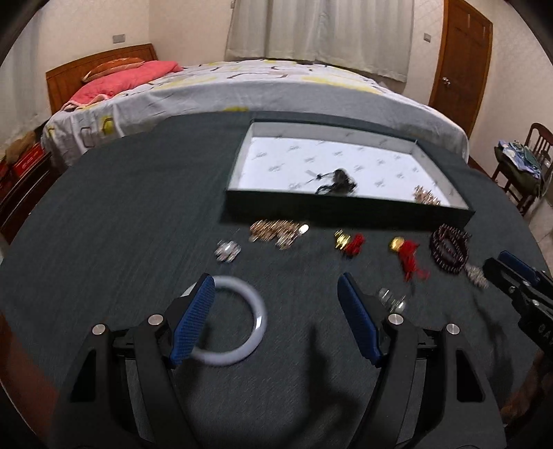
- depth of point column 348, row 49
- 1.296 meters.
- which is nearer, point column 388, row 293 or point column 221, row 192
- Point column 388, row 293.
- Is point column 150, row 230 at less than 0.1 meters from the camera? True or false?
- False.
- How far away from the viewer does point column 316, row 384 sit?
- 0.113 meters.
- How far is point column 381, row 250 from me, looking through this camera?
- 0.195 meters.
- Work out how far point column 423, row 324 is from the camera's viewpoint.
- 0.138 meters.
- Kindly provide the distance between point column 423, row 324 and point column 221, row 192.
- 0.255 meters.
